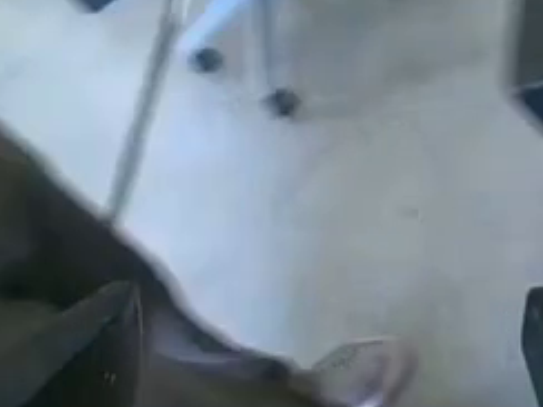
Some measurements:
**Question:** Give me the range from the camera to the spot at pixel (346, 276). In m, please. Roughly is fine. Reply in plain English.
**Answer:** 1.4 m, roughly.

**Question:** Let me know the depth of the spot at pixel (395, 65). In m, please. Roughly is fine. Reply in plain English.
**Answer:** The camera is 1.5 m from the spot at pixel (395, 65).

**Question:** I want to know how far the spot at pixel (294, 56) is from the camera. In m, please. Roughly is fine. Reply in plain English.
**Answer:** About 1.8 m from the camera.

**Question:** What's the camera depth reading for the spot at pixel (461, 279)? In m, please. Roughly is fine. Reply in plain English.
**Answer:** Depth: 1.3 m.

**Question:** Which sits further from the lens, the spot at pixel (214, 312) or the spot at pixel (3, 61)? Reply in plain English.
**Answer:** The spot at pixel (3, 61) is further.

**Question:** What's the depth to the spot at pixel (317, 288)? In m, please. Roughly is fine. Reply in plain English.
**Answer:** It's roughly 1.5 m from the lens.

